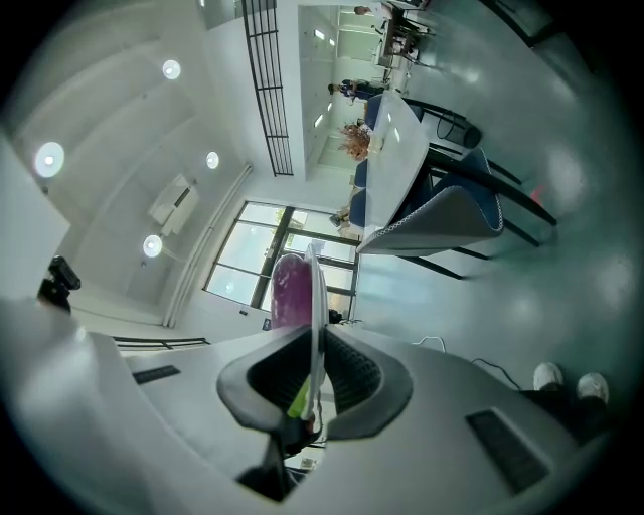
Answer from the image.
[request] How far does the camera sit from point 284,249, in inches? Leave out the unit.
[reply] 183.4
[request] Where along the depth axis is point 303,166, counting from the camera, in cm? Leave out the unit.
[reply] 488.2
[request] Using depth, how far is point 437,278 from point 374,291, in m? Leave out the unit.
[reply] 1.677
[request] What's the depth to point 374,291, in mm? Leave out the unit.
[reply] 2709
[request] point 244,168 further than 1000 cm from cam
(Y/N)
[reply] N
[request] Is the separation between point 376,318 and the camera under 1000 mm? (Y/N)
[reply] N
